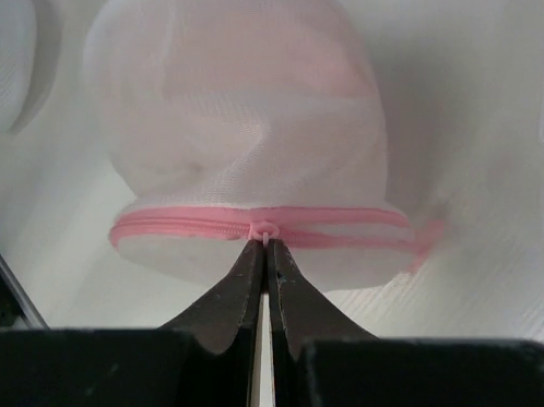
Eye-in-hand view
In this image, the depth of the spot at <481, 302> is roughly 25.4 cm.
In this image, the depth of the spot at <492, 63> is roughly 25.2 cm.
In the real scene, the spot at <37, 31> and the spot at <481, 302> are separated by 50.5 cm, point to point.
